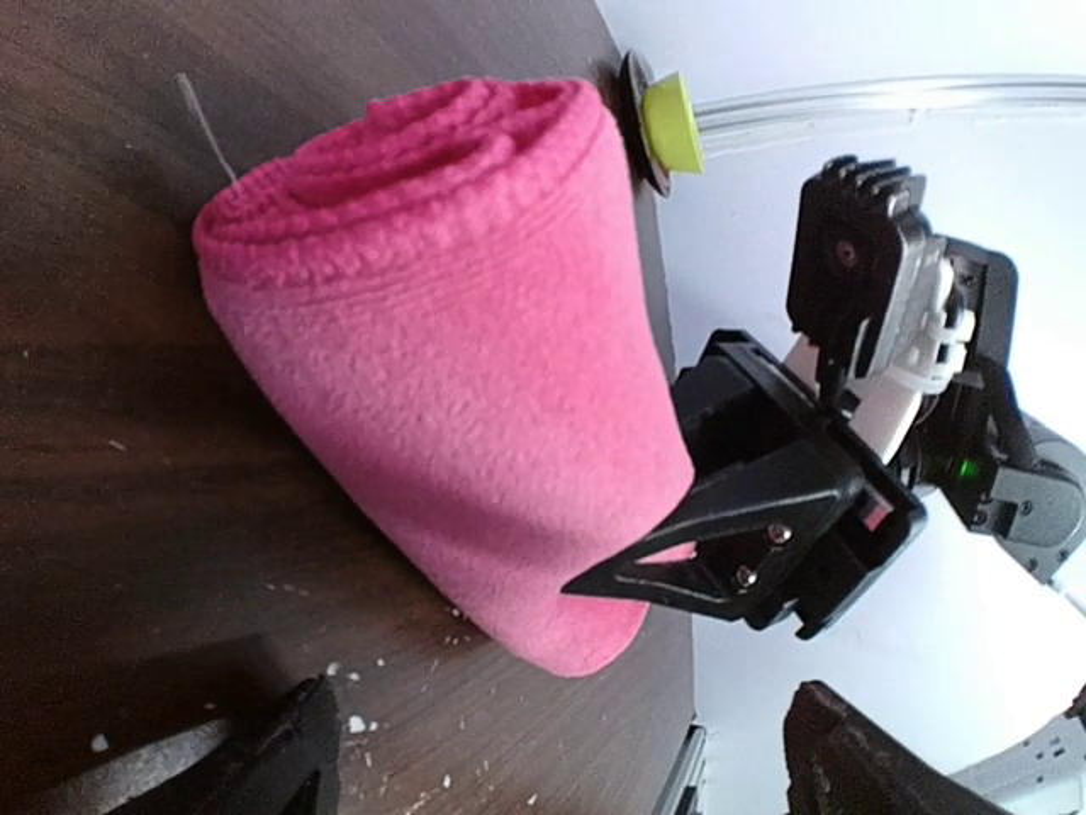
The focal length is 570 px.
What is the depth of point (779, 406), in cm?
16.4
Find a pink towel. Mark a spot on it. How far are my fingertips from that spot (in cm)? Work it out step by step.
Where the fingertips would meet: pixel (563, 721), depth ≈ 9.3 cm
Pink towel: pixel (425, 279), depth ≈ 6.4 cm
Forward = object depth - fingertip depth = 6.4 - 9.3 = -2.9 cm
Right of the fingertips ≈ -1.7 cm
Down from the fingertips ≈ -7.0 cm
Total distance = √(forward² + right² + down²) = √((-2.9)² + (-1.7)² + (-7.0)²) = 7.8 cm
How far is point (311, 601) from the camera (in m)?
0.105
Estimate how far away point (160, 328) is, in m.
0.079
